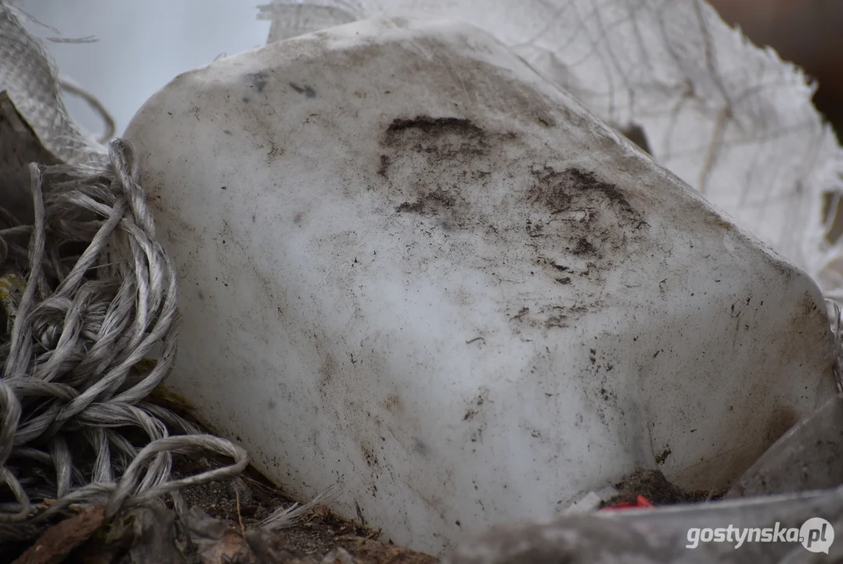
Estimate the distance from the camera to the red plastic fragment. Report lengths in mm.
Looking through the camera, the red plastic fragment is about 553 mm away.

